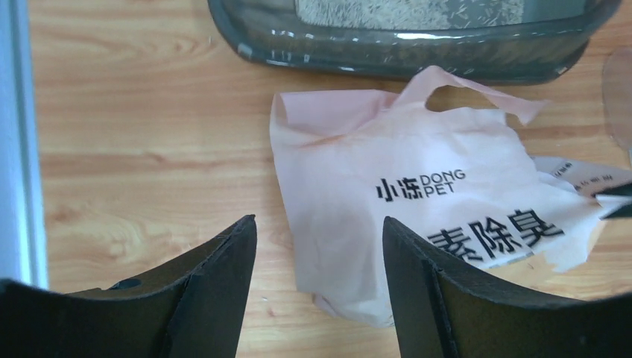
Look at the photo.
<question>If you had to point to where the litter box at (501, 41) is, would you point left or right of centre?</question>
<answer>Right</answer>
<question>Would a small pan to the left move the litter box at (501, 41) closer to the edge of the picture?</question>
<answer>Yes</answer>
